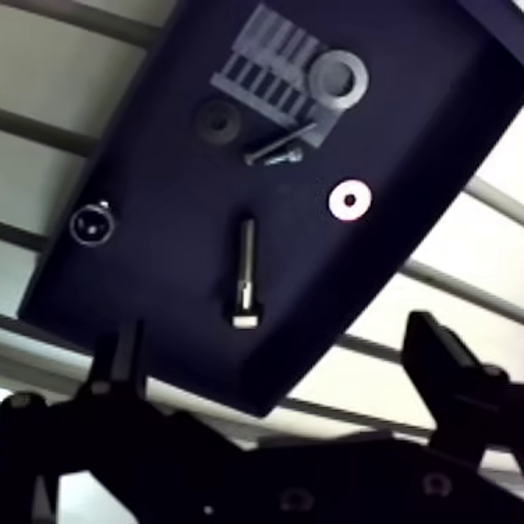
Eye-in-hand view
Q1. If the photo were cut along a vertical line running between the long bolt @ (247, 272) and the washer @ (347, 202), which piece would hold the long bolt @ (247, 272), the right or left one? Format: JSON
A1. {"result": "left"}

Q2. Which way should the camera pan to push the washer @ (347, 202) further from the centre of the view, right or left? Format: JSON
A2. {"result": "left"}

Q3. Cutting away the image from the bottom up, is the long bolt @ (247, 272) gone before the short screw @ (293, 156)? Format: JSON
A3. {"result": "yes"}

